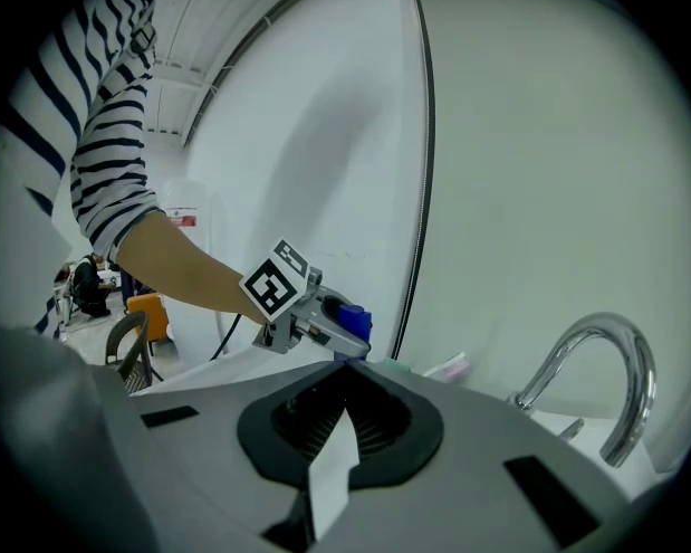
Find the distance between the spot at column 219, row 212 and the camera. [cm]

I'd estimate 73.6 cm.

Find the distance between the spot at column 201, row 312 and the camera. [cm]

I'd estimate 79.9 cm.

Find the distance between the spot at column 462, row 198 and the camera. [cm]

I'd estimate 30.3 cm.

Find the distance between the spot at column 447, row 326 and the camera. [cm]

I'd estimate 35.4 cm.

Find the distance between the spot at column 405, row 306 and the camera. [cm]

I'd estimate 41.4 cm.

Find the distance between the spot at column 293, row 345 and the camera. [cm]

I'd estimate 24.3 cm.

